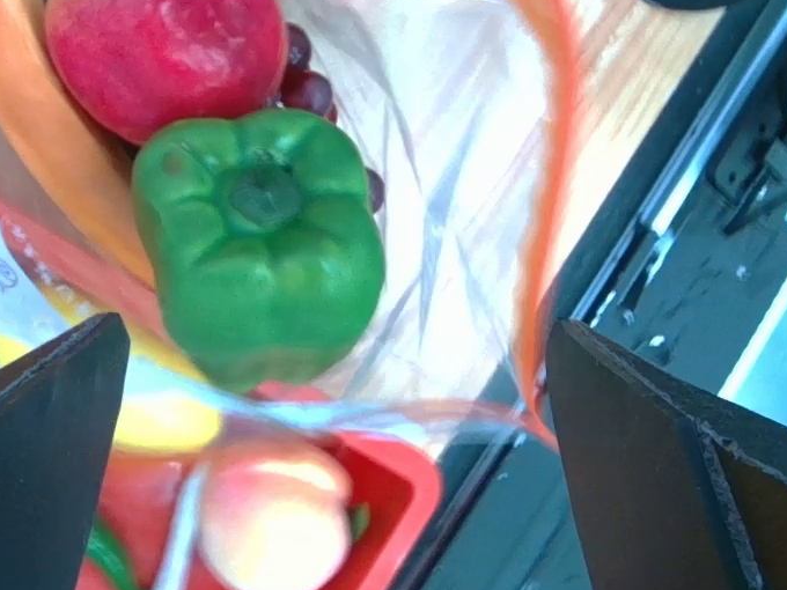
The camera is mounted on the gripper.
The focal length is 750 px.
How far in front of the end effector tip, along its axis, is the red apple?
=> About 102 millimeters.
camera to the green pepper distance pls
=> It's about 202 millimeters away.
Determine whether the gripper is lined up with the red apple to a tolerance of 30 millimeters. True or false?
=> False.
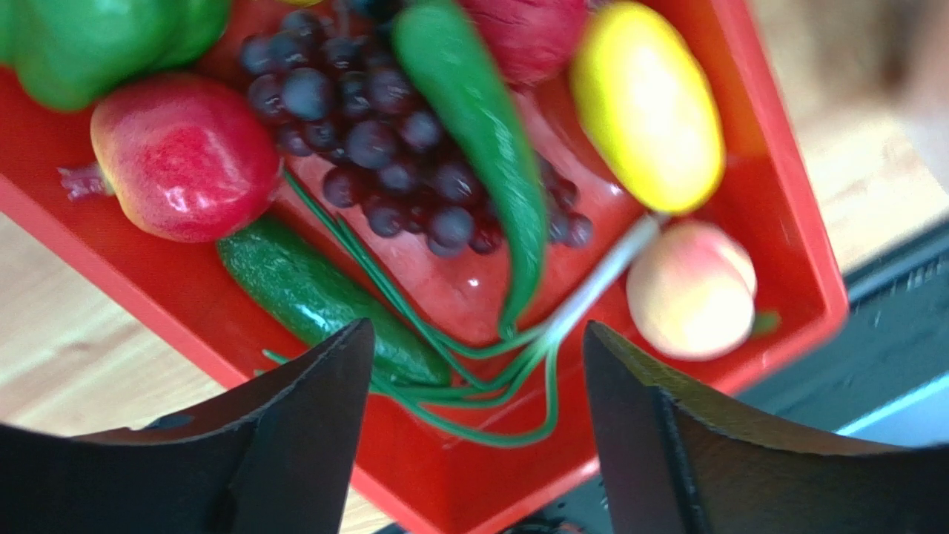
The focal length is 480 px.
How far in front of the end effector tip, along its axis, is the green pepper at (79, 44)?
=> About 93 millimeters.
